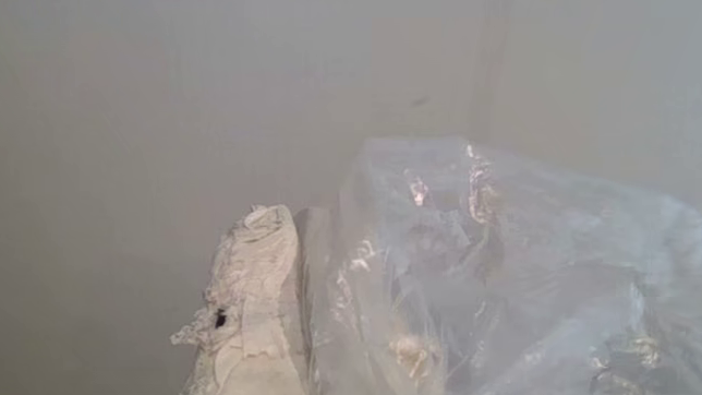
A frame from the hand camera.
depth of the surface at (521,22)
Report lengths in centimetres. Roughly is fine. Around 57 centimetres.
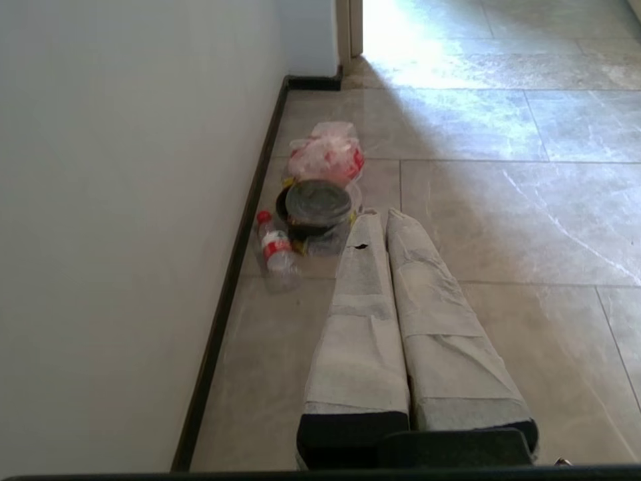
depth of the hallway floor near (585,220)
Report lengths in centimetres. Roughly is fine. Around 99 centimetres.
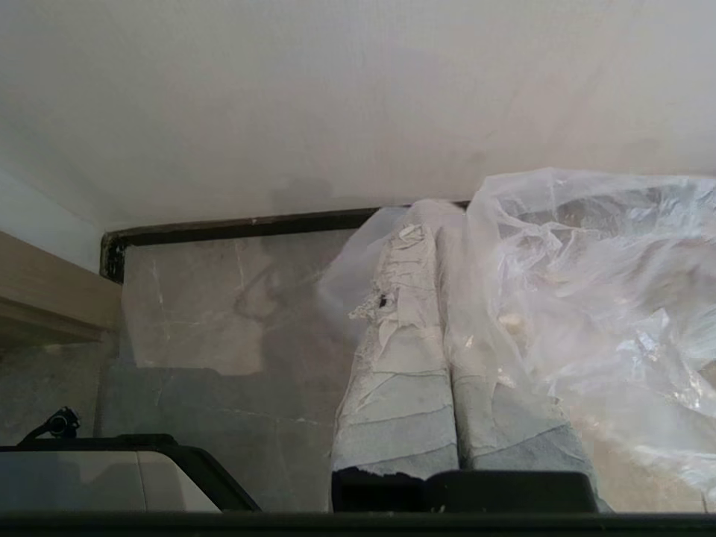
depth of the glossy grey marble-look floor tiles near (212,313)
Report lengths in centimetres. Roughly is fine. Around 72 centimetres.
